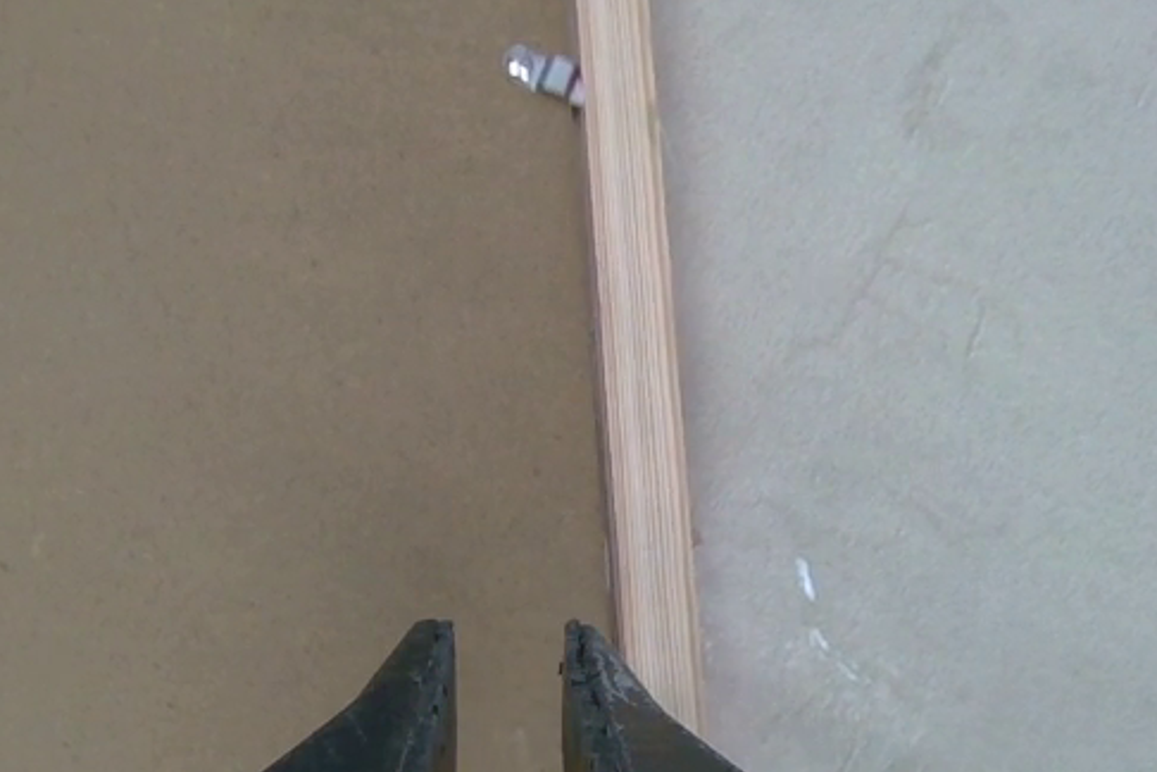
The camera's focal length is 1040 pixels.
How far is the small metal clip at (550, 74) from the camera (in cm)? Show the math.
True size ≈ 1.8 cm
Edges: (506, 57), (582, 87)
Size in the image = √((582 - 506)² + (87 - 57)²) = 82 px
Distance = focal length × true size / size in the image = 1040 × 1.8 / 82 = 22.8 cm
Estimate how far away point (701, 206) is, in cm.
23.5
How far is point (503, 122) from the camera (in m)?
0.226
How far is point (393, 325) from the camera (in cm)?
22.2
